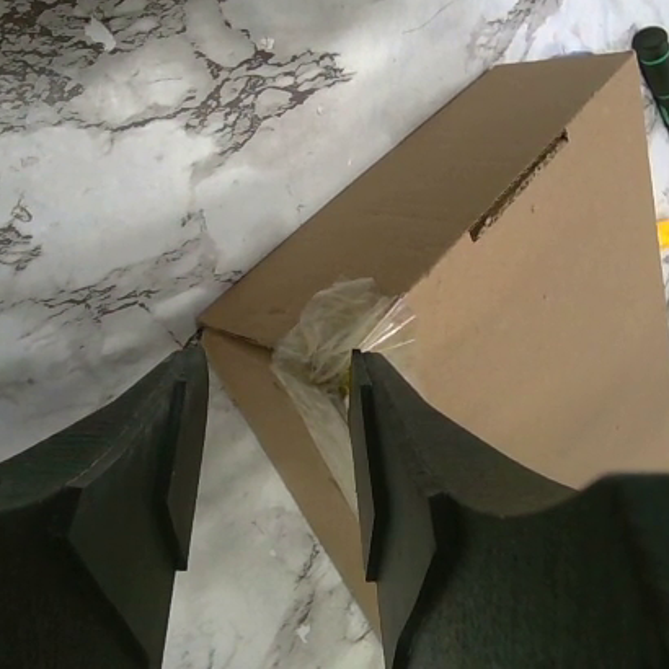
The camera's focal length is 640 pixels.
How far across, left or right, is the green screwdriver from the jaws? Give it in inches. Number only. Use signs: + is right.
+8.3
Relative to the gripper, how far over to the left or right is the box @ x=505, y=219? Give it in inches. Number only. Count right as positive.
+2.6
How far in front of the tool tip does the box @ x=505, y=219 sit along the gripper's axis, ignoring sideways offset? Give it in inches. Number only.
2.2
